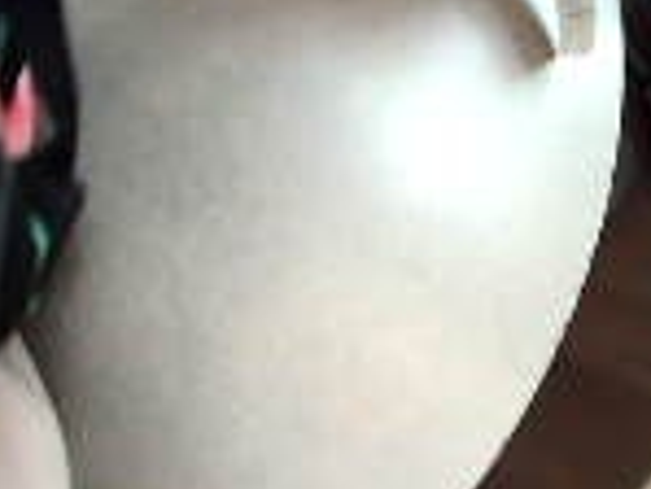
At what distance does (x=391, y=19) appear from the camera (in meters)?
0.07

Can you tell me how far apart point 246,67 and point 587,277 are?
0.80 m

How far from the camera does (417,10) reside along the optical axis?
0.217ft

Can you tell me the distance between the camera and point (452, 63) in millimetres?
68

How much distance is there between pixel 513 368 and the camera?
77mm

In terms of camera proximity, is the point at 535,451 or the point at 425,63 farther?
the point at 535,451

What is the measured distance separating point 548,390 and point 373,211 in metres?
0.62

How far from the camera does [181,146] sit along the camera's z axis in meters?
0.06

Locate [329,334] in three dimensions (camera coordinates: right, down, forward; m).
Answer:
(0.001, 0.019, 0.068)

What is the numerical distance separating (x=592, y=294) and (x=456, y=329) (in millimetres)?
709

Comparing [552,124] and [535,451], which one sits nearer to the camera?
[552,124]

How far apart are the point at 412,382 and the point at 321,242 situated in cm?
3.9

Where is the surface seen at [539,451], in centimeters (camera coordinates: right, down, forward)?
(33.4, 33.4, 39.4)

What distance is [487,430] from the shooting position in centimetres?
7.7

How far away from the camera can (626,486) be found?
0.25 m

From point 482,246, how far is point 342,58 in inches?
2.07

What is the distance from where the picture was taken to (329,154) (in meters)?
0.07

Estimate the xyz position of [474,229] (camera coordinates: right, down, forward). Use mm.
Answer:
(34, -4, 72)

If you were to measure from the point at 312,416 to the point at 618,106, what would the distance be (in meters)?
0.13

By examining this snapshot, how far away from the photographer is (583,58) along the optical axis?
0.247 feet

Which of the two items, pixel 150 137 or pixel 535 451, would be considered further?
pixel 535 451
